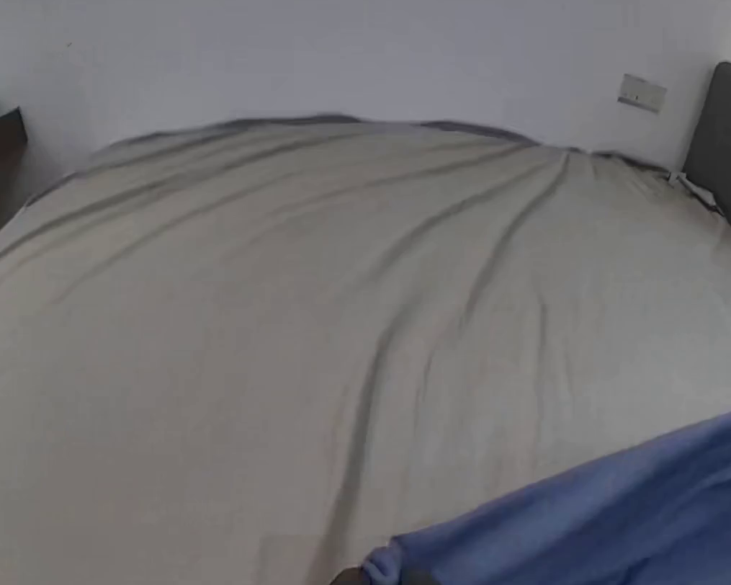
What's the depth to the point at (242, 143), in inches? Round it. Spell it out.
Thirty-nine inches
Please tell me the depth of the point at (480, 129) as seen from the camera. I need it in inches. Round it. Spell it out.
Forty-seven inches
What's the distance to the point at (623, 168) from the camera position, in inches? Round it. Spell it out.
Forty-four inches
